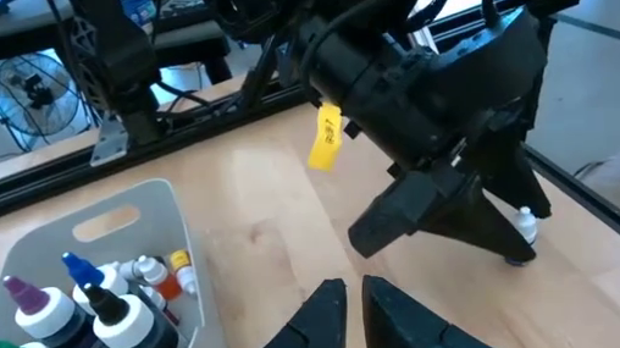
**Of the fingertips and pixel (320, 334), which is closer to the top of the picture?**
the fingertips

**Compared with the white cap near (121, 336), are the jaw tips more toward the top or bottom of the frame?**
top

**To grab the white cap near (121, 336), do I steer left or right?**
left

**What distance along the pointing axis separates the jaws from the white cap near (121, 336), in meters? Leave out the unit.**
0.073

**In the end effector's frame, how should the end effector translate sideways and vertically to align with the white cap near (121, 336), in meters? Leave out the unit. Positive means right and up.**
-0.110, -0.072

